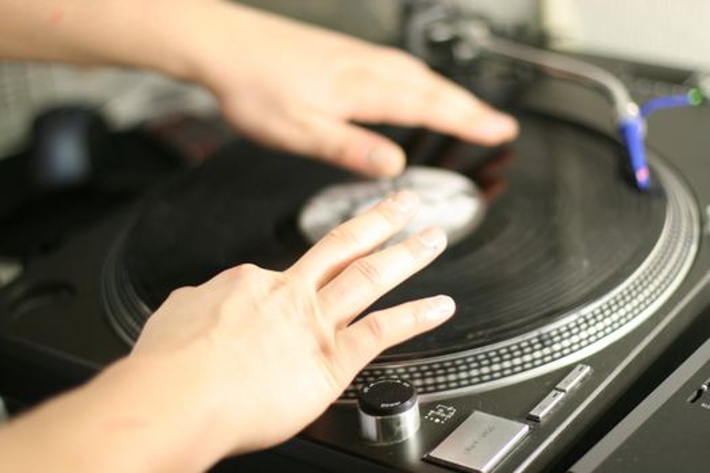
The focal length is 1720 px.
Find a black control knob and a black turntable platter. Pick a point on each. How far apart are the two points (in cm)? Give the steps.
Black control knob: at (388, 411), depth ≈ 79.5 cm
Black turntable platter: at (486, 273), depth ≈ 90.5 cm
Difference across the image ≈ 8.1 cm
Depth difference = 90.5 − 79.5 = 11.0 cm
Distance = √(difference across the image² + depth difference²) = √(8.1² + 11.0²) = 13.7 cm
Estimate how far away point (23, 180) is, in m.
1.199
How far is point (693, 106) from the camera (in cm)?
104.7
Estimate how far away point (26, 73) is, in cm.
131.7
